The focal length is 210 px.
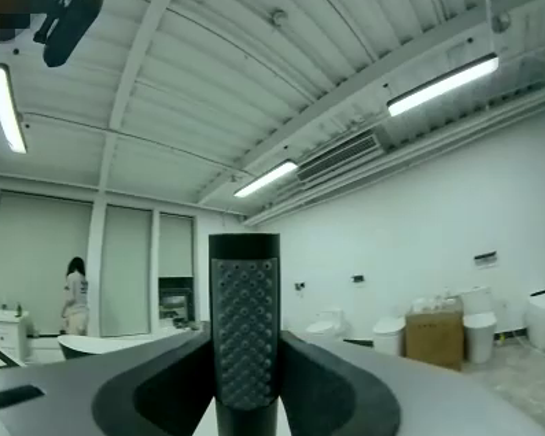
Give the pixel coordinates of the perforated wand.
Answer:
(245, 300)

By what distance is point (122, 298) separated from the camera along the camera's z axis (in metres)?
2.567

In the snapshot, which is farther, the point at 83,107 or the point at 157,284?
the point at 157,284

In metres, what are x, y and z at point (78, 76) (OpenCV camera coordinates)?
(-1.628, -1.278, 1.147)

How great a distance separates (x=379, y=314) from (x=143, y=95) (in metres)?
3.950

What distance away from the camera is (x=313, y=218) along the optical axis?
12.500 ft

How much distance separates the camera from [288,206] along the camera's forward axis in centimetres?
372.0

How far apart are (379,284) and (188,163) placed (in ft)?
10.751

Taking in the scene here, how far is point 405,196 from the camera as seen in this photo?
9.072ft

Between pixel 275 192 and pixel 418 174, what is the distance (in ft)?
7.988

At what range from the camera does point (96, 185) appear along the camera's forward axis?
247.6cm

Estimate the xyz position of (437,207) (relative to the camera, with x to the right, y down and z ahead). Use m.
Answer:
(2.207, -0.154, 2.439)

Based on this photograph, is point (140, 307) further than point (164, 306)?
No

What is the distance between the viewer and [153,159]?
2517 mm

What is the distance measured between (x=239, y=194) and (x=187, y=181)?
941 mm

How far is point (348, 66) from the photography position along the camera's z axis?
167.1cm

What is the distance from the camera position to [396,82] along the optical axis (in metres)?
1.840

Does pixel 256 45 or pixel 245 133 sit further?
pixel 245 133
